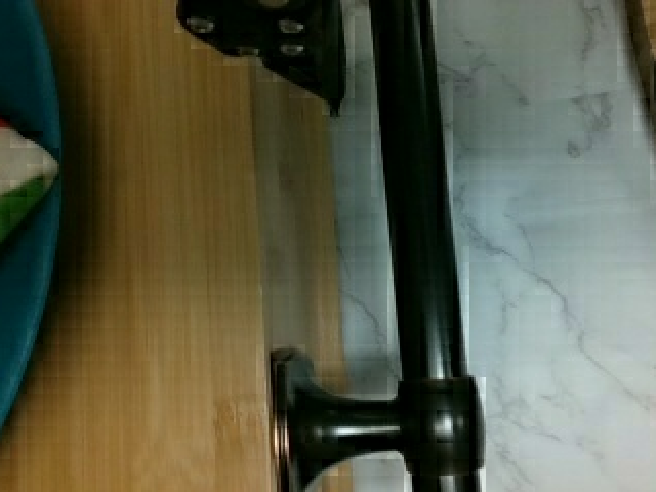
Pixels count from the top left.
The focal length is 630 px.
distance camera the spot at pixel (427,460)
192mm.
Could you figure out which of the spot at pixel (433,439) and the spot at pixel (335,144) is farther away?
The spot at pixel (335,144).
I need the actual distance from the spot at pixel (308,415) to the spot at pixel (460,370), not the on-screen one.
49mm.
